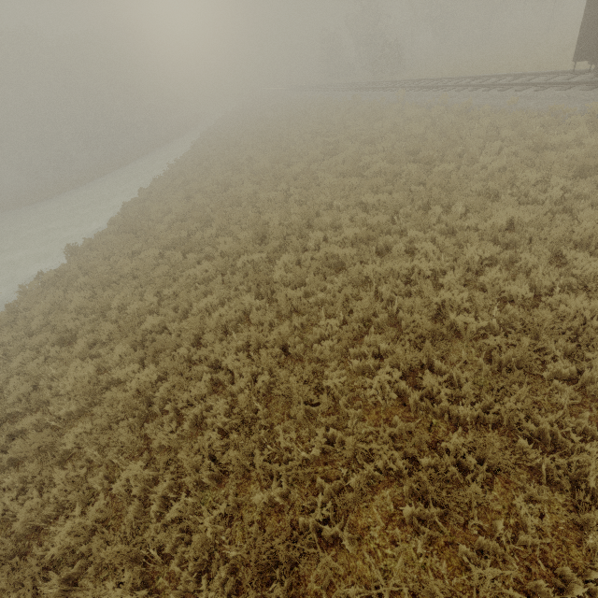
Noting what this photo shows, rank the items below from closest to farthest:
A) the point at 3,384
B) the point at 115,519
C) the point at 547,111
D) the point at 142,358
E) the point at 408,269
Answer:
1. the point at 115,519
2. the point at 408,269
3. the point at 142,358
4. the point at 3,384
5. the point at 547,111

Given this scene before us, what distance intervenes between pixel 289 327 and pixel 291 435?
8.16 ft

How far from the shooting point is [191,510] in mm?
4691

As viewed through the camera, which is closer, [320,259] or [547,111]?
[320,259]

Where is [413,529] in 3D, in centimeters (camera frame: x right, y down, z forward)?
(149, 300, 389)

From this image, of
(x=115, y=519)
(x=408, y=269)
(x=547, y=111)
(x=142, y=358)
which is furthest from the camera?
(x=547, y=111)

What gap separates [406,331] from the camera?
584 centimetres

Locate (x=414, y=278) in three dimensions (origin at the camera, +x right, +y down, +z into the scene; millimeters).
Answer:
(2683, -467, 6953)

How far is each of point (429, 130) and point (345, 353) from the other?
1409 centimetres

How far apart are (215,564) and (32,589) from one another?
10.4 ft

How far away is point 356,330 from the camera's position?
21.5 ft

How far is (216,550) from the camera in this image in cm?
432

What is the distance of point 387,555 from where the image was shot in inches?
149

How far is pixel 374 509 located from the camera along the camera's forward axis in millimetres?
4164

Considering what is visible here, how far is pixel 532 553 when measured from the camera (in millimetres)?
3443

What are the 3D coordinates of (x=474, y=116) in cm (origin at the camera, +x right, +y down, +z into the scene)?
(797, -831, 1360)

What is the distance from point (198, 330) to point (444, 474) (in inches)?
241

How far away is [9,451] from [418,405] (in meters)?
8.34

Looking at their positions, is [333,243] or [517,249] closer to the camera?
[517,249]

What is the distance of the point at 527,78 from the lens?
49.5ft

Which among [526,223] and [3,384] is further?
[3,384]
